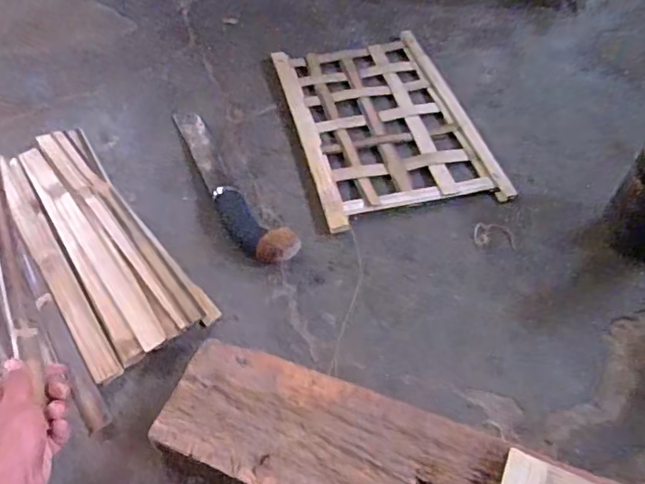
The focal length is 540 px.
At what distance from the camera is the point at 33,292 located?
59.4cm

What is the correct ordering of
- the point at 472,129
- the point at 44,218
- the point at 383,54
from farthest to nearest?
1. the point at 383,54
2. the point at 472,129
3. the point at 44,218

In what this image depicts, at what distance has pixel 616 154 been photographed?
707 millimetres

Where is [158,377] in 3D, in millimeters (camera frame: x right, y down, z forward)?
(-163, 135, 529)

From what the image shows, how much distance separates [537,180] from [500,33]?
13.57 inches

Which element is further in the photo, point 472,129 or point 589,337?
point 472,129

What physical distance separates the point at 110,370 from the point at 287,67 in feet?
1.753

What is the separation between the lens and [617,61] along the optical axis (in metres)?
0.875

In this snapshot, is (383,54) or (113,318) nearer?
(113,318)

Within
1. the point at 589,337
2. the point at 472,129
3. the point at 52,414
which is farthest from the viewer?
the point at 472,129

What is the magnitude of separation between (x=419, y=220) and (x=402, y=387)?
208mm

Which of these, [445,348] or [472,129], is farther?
[472,129]

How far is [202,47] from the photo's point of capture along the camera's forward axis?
2.971ft

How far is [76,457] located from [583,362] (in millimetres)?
487

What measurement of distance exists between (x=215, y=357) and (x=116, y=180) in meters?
0.339

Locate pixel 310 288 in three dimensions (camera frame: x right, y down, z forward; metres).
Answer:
(-0.013, 0.052, 0.601)

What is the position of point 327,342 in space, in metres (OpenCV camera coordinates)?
(0.005, 0.104, 0.558)

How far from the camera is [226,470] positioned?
0.431 metres

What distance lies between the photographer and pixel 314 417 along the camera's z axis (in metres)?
0.466

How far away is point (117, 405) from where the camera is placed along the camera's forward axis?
515mm

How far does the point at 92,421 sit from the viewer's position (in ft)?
1.656

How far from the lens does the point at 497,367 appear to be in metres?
0.548

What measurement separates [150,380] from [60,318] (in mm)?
132
